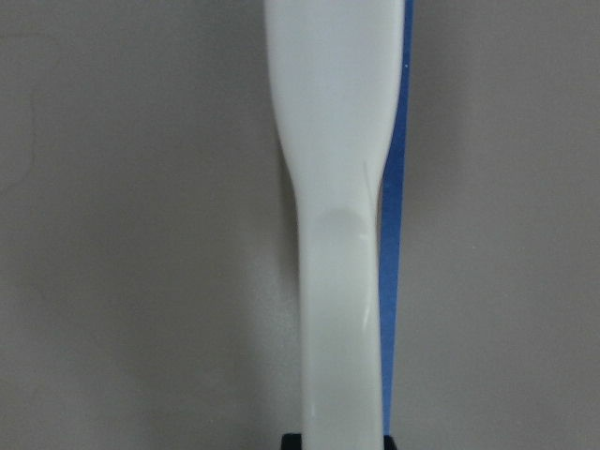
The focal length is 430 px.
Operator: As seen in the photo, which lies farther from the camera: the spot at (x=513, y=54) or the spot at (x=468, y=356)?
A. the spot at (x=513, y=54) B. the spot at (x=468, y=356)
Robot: B
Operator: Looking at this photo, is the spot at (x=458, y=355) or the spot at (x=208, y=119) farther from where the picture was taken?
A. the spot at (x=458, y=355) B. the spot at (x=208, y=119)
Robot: A
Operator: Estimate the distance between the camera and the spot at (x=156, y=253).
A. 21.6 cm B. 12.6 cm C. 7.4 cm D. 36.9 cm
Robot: A
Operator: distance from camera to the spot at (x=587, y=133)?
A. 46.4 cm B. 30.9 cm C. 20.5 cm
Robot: C
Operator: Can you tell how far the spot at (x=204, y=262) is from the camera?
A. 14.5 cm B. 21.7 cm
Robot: B
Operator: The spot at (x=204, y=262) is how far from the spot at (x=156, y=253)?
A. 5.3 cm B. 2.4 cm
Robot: B
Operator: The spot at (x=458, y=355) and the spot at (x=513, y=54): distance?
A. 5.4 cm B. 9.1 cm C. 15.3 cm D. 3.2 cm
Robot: C
